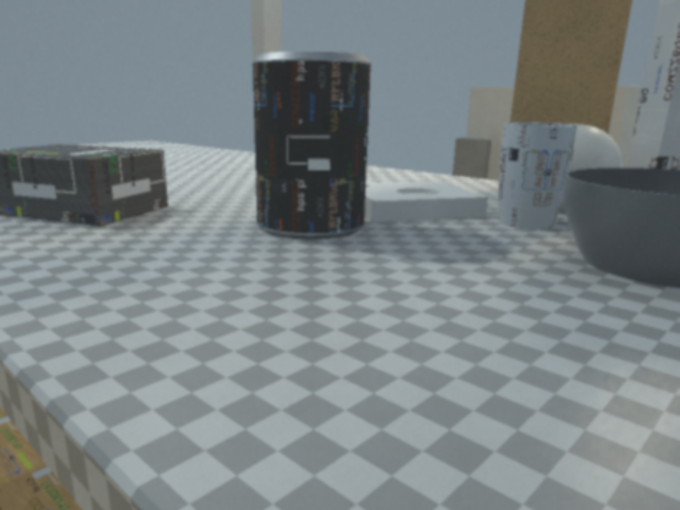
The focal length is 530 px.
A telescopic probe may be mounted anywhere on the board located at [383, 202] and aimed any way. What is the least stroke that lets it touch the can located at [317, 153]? 0.012 metres
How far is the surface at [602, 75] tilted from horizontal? 90°
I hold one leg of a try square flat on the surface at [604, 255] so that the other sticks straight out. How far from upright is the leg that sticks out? 61°
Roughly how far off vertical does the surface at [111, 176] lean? 0°
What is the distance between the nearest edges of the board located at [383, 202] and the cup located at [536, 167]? 0.010 metres
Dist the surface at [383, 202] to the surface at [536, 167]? 0.103 metres
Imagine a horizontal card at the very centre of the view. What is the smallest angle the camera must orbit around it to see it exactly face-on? 74°
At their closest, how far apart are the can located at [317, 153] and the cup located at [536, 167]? 0.097 metres
